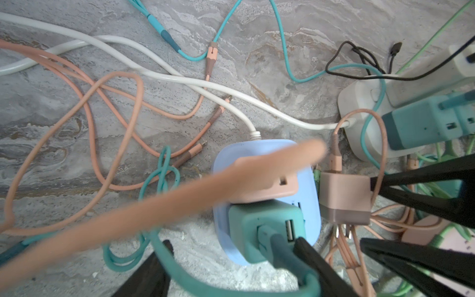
If you nudge a selection box from the white power strip located at column 358, row 96 to the teal adapter located at column 274, row 213 on this image using arrow keys, do you press right or left?
Answer: left
Looking from the camera, where would a wedge on the teal adapter located at column 274, row 213 stop it from drifting sideways into the white power strip located at column 358, row 96, right or left?
Answer: right
In top-left-origin pixel coordinates, would checking whether the y of the white power strip located at column 358, row 96 exceeds the y of the teal adapter located at column 274, row 213 return true?
Answer: no
